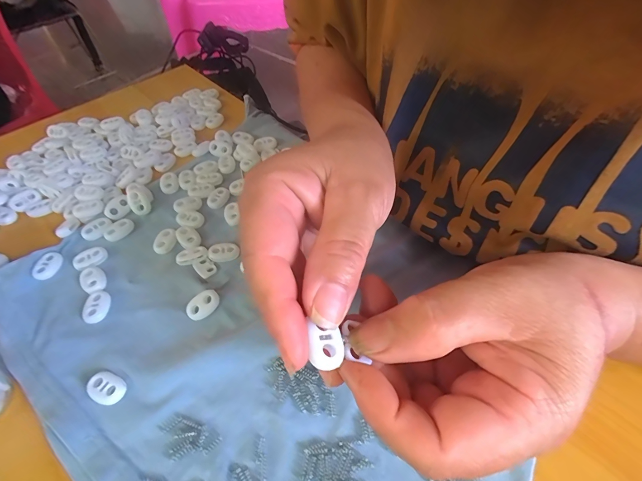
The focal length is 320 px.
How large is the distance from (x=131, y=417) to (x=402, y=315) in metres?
0.163

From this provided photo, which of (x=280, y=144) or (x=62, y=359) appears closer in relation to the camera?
(x=62, y=359)

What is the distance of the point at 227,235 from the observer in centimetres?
25.2

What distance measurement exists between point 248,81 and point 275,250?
0.671m

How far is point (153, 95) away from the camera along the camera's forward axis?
44.3cm

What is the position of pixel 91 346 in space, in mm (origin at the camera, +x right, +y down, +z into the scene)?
(-144, 66, 202)

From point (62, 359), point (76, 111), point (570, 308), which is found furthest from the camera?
point (76, 111)

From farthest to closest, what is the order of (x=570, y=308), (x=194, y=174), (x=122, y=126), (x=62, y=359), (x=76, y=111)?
1. (x=76, y=111)
2. (x=122, y=126)
3. (x=194, y=174)
4. (x=62, y=359)
5. (x=570, y=308)

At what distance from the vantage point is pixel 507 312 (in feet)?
0.379

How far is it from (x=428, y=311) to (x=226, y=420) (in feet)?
0.431

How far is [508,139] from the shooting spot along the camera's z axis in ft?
0.599

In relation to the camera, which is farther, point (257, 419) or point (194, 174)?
point (194, 174)

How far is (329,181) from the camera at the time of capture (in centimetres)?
14.0

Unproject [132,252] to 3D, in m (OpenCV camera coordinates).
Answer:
(-0.144, 0.009, 0.246)

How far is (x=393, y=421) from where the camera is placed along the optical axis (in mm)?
104

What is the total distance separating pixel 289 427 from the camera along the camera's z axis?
0.174 meters

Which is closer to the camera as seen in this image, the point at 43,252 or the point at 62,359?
the point at 62,359

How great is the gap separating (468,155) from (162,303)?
0.222 meters

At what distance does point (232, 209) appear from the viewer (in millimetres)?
259

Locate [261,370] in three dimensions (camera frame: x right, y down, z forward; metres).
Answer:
(-0.035, 0.077, 0.192)

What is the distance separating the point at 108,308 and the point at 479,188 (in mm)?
249

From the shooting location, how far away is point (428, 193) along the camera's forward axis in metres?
0.221

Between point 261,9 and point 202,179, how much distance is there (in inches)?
36.99
